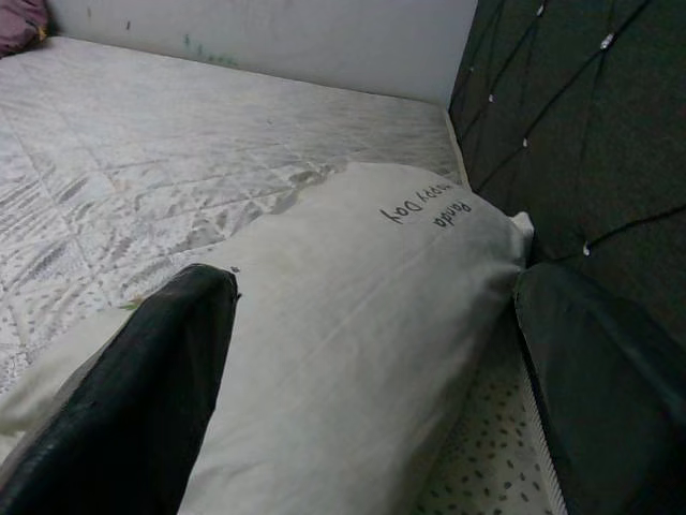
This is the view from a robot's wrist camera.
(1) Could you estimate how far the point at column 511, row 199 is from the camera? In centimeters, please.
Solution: 68.2 cm, roughly.
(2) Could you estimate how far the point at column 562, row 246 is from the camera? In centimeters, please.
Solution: 51.1 cm, roughly.
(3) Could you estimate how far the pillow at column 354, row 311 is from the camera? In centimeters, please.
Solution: 37.0 cm, roughly.
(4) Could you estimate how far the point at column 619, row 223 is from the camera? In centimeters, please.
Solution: 41.4 cm, roughly.
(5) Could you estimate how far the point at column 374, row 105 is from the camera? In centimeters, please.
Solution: 123.1 cm, roughly.
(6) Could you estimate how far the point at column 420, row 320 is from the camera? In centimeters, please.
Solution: 38.3 cm, roughly.
